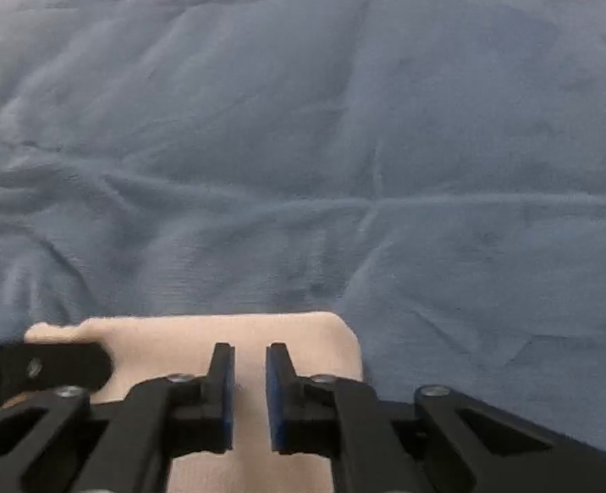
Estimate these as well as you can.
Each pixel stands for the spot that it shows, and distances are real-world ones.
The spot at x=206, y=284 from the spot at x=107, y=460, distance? around 6.9in
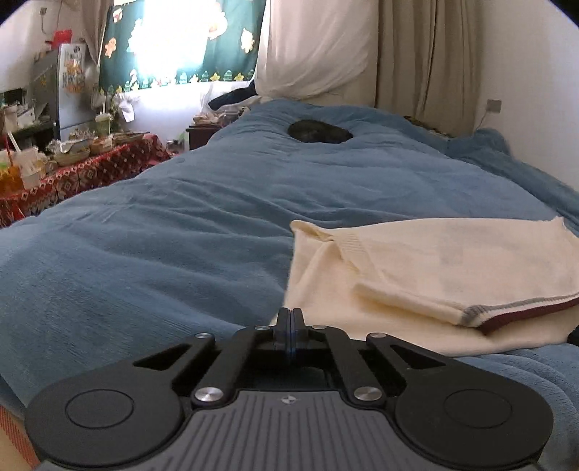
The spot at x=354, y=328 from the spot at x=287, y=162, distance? around 18.9in
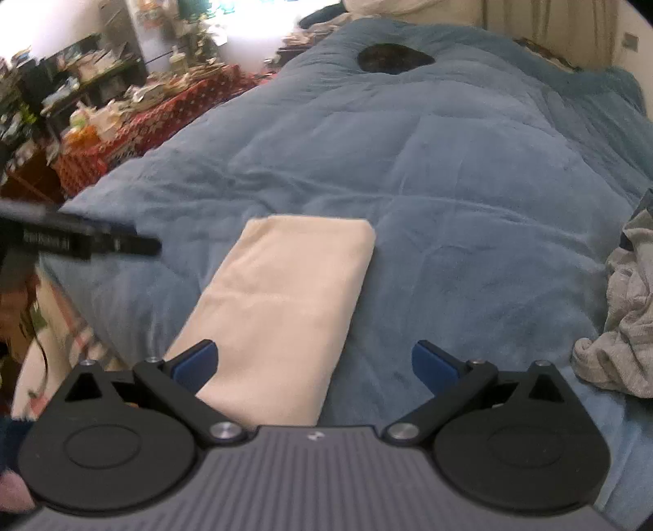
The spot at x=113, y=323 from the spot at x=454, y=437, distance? around 14.5in
